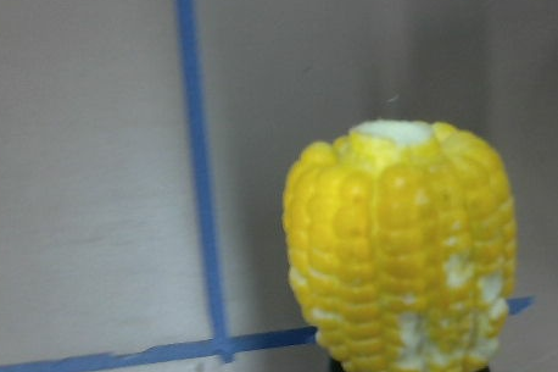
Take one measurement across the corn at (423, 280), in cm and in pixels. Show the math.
Physical size ~ 4.8 cm
Edges: (290, 280), (513, 280)
Apparent size = 513 - 290 = 223 px
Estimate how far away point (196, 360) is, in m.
0.330
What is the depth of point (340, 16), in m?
0.313
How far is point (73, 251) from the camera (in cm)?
31.7
